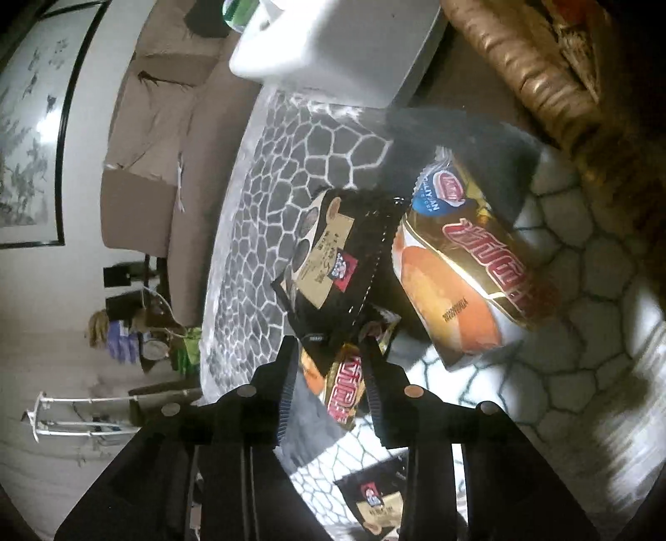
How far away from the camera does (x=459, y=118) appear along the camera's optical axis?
0.351 ft

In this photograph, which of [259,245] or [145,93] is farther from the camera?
[145,93]

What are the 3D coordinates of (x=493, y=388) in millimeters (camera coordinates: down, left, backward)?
(60, -89, -107)

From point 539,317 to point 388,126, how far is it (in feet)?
0.456

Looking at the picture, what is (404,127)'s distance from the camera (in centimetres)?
13.3

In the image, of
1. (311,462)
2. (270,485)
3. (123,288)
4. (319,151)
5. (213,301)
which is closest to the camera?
(319,151)

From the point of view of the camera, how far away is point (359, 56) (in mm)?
97

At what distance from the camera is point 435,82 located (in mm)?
126

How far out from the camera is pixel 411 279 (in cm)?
11.2

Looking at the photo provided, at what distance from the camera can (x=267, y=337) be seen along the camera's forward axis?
0.303 m

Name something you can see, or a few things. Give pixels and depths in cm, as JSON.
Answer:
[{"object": "snack packets", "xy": [458, 266], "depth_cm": 8.7}]

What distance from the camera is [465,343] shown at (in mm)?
94

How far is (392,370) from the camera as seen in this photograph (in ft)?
0.299

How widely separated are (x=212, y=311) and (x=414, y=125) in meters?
0.506

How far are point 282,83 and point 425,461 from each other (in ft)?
0.746

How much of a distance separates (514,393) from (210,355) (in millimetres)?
598

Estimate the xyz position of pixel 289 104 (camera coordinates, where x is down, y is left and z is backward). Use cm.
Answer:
(-20.7, 4.6, -25.7)

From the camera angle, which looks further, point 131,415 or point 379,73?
point 131,415
